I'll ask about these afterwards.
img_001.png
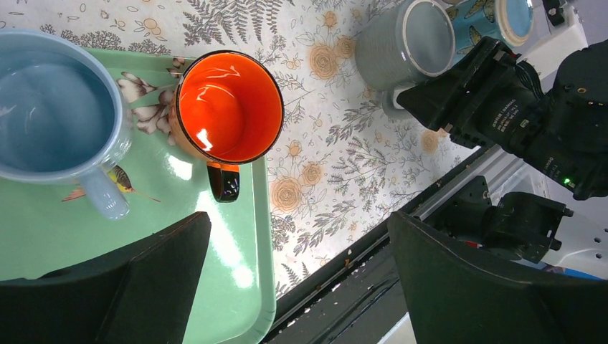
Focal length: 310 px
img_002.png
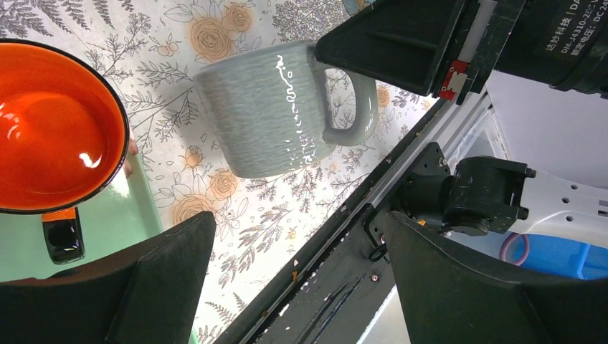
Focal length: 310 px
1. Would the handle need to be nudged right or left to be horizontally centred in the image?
right
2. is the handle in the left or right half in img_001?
left
